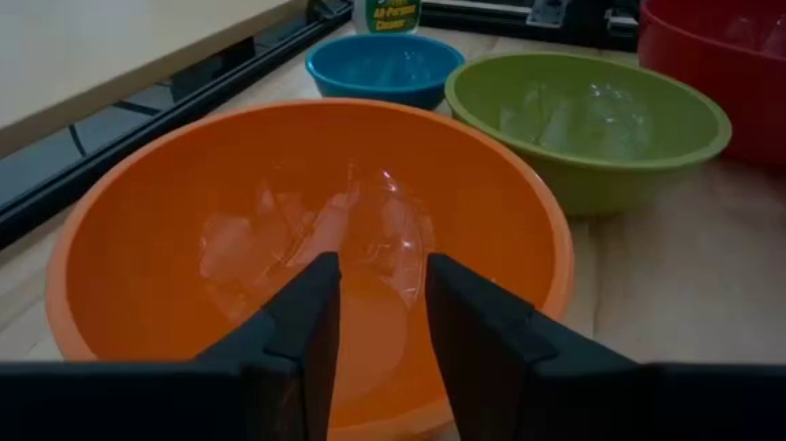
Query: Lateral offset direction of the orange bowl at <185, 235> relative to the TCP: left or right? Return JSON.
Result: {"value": "left"}
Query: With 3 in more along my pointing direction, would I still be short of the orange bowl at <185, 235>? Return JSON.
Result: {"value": true}
